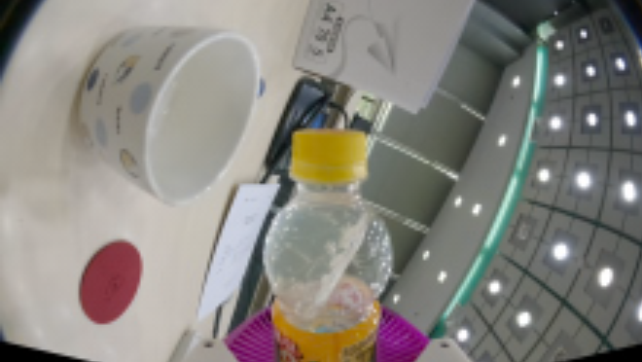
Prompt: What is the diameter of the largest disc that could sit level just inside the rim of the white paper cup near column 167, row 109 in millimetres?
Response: 88 mm.

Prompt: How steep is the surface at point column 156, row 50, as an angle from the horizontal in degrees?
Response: 90°.

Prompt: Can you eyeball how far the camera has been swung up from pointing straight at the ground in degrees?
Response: 86°.

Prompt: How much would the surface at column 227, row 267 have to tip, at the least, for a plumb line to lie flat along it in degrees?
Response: 87°.

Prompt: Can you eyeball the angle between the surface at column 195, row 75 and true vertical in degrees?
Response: 2°.

